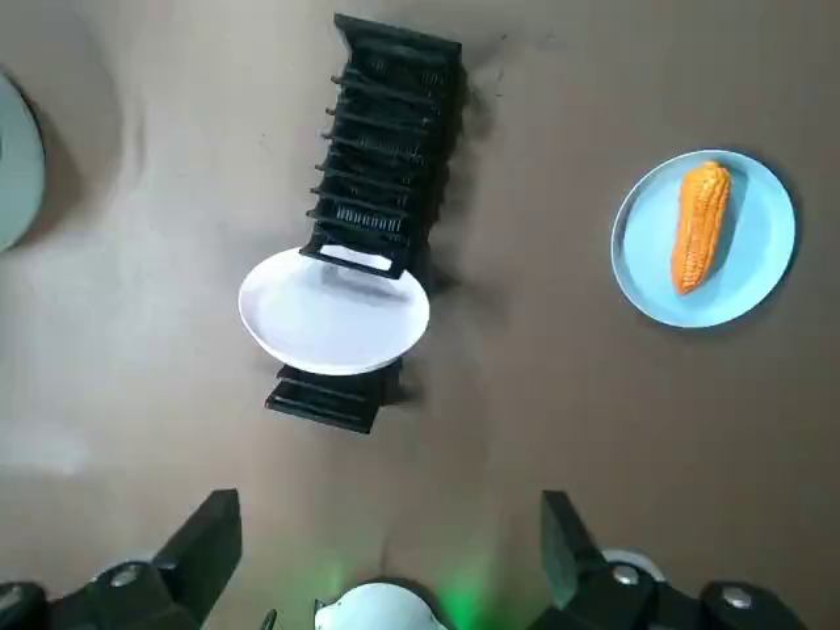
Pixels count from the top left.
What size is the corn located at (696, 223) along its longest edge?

It's 12.8 cm long.

